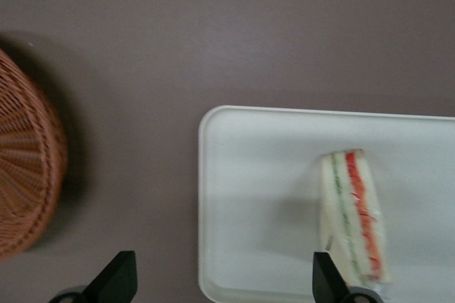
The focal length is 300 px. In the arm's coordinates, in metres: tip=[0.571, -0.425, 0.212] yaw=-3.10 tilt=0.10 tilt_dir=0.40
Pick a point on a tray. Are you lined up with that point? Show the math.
Tray: pixel (255, 202)
Going straight down, the gripper lands at: (254, 168)
Gap right in the image ~ 0.000 m
Gap up in the image ~ -0.044 m
Image right, in the arm's axes = (cos(yaw), sin(yaw)) = (cos(-3.10), sin(-3.10)) = (-0.999, -0.042)
Image up, in the arm's axes = (-sin(yaw), cos(yaw)) = (0.042, -0.999)
Move = gap right * image right + gap up * image up = 0.000 * (-0.999, -0.042) + (-0.044) * (0.042, -0.999) = (-0.002, 0.044) m
New position = tip + move = (0.571, -0.425) + (-0.002, 0.044) = (0.569, -0.381) m
Distance to move = sqrt((-0.002)**2 + 0.044**2) = 0.044 m
Lined up (within 0.02 m)? 0.044 >= 0.02, so no
